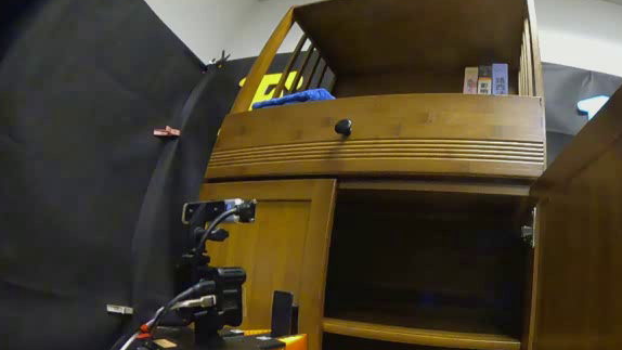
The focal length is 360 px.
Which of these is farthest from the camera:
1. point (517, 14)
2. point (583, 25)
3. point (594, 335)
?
point (583, 25)

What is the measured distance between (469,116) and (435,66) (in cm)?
60.9

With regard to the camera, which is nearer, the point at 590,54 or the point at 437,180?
the point at 437,180

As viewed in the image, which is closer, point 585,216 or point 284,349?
point 585,216

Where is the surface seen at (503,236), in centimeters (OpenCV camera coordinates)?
(42.5, 15.1, 67.3)

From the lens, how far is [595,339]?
13.7 cm

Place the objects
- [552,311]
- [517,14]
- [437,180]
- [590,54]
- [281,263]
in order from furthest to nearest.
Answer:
[590,54], [517,14], [281,263], [437,180], [552,311]

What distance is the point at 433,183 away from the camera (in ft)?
1.455

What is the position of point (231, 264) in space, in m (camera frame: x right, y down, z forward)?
(-0.137, 0.152, 0.544)

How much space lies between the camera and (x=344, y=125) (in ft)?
1.707

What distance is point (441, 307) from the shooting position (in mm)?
647

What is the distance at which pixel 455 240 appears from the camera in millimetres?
717

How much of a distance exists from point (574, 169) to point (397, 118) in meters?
0.308

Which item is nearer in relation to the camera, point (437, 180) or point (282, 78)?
point (437, 180)

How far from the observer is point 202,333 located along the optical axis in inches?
13.33

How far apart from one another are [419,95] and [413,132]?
0.080m

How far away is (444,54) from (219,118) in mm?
867

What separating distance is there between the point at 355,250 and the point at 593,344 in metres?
0.684

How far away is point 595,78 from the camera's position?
94.2cm

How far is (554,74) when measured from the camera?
100.8 cm

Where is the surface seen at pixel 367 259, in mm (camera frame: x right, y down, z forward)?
(131, 226, 792)

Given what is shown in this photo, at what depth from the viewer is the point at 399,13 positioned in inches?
33.14

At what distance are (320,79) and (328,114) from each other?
538 millimetres
